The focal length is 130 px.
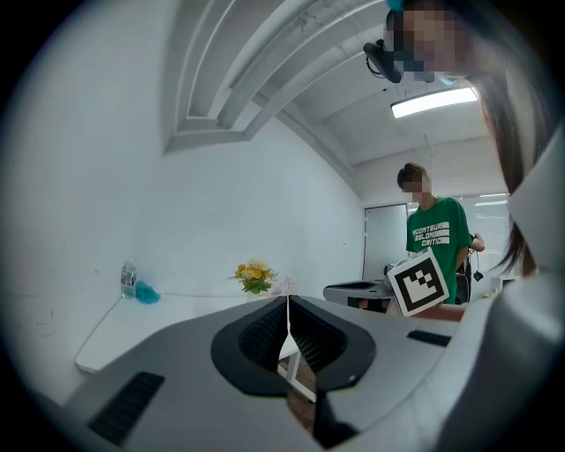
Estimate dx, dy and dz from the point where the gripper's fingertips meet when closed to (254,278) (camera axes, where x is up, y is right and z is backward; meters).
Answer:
(-0.140, -0.115, -0.362)

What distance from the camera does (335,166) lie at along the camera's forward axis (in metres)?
1.919

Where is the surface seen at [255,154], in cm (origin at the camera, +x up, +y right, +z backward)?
(62.5, -24.0, -105.0)

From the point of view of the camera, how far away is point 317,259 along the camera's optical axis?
139.8 centimetres

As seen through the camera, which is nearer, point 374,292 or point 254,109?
point 374,292

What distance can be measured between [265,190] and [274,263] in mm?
612

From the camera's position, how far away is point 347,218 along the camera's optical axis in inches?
76.00

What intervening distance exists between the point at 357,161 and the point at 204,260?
294.7cm

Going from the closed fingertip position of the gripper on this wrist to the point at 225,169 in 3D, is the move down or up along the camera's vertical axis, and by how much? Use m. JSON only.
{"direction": "up", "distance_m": 0.465}

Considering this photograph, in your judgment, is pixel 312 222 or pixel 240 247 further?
pixel 312 222

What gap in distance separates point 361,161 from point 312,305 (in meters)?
3.069

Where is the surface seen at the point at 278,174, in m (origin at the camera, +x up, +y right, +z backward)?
(0.485, -0.047, -1.184)

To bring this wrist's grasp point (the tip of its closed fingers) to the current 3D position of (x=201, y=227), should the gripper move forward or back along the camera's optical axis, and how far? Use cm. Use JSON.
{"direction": "forward", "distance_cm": 65.1}

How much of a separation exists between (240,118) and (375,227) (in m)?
2.615

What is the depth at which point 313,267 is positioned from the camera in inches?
53.34

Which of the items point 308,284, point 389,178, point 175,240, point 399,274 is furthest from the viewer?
point 389,178

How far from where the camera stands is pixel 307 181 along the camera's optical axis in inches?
56.51

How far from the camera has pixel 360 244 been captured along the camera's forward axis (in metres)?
2.161

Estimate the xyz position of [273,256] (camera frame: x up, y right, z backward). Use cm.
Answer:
(-24.5, -8.5, -107.3)

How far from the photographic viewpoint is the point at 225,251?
33.26 inches

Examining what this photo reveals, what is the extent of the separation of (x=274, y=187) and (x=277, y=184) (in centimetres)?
5.3

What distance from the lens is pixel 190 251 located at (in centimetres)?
70.4

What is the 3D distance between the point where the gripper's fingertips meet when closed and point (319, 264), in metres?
1.405

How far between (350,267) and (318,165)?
1545 mm

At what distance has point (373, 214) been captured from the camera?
226.2 cm

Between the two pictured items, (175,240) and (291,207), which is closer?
(175,240)

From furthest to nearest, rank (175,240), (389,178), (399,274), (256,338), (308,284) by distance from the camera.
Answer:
(389,178) → (308,284) → (175,240) → (399,274) → (256,338)
